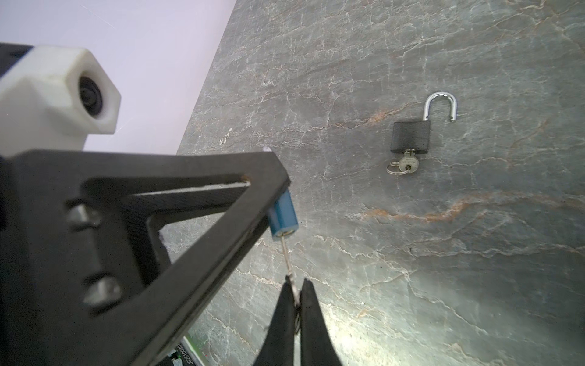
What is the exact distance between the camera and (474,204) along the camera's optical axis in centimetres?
16.8

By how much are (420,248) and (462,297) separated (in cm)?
4.1

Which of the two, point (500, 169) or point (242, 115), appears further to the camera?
point (242, 115)

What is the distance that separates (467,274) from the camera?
0.525 feet

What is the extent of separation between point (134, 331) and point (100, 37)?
20.74 inches

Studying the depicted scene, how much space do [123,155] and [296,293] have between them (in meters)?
0.08

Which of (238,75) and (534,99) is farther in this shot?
(238,75)

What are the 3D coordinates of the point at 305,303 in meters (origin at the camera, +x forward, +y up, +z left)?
(0.075, -0.043, -0.003)

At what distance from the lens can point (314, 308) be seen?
71mm

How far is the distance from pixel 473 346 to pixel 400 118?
187mm

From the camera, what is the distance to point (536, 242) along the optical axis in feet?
0.48

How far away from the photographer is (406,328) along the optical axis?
17.1 cm

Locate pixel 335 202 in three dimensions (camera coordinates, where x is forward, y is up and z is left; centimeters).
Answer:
(23.3, -2.7, -4.5)

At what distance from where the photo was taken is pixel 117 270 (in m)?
0.06

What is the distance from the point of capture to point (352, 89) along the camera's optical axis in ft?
0.85

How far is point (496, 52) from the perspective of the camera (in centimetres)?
18.7

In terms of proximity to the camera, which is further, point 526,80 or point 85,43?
point 85,43

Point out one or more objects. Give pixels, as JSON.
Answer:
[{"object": "key", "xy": [286, 253]}]
